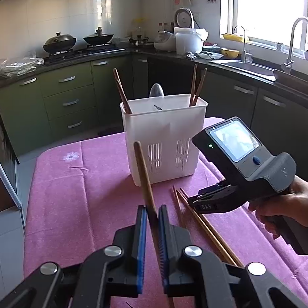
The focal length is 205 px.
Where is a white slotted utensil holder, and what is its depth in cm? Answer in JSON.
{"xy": [163, 139], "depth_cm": 34.8}
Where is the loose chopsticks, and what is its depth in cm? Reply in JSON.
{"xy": [203, 226], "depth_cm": 32.0}
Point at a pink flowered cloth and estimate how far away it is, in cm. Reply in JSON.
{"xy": [87, 210], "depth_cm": 35.6}
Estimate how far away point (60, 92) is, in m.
1.571
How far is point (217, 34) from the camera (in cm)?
147.5
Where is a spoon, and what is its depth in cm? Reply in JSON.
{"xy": [156, 90], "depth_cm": 35.8}
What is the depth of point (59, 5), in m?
1.483
